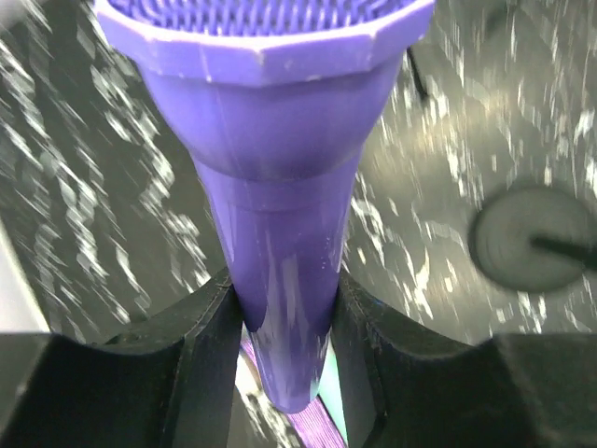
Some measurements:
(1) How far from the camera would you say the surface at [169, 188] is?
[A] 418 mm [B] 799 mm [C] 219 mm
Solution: A
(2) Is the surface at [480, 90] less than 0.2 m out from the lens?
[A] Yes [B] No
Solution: B
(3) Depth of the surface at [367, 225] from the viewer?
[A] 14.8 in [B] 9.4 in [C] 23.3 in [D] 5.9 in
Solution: A
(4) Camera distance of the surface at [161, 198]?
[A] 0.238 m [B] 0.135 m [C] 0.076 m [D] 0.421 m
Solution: D
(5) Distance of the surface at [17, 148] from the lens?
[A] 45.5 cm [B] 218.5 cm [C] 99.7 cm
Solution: A
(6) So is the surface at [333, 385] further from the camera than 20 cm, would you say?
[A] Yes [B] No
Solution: A
